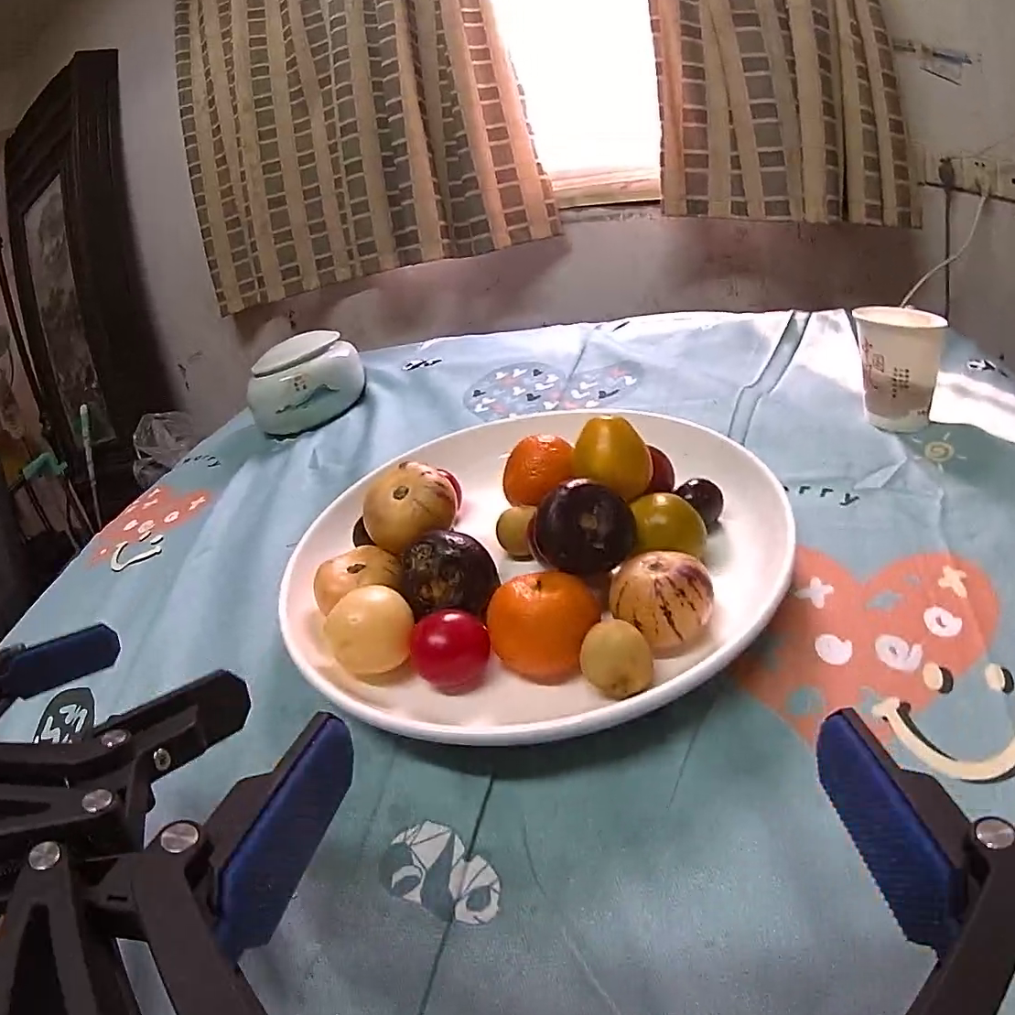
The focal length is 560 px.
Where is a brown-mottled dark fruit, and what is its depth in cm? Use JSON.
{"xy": [446, 567], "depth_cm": 24.3}
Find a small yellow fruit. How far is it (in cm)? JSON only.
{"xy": [613, 651], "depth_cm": 20.1}
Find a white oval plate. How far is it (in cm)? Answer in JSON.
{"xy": [750, 551], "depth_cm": 26.0}
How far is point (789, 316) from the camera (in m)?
0.555
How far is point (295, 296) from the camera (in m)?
1.136
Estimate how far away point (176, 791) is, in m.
0.197
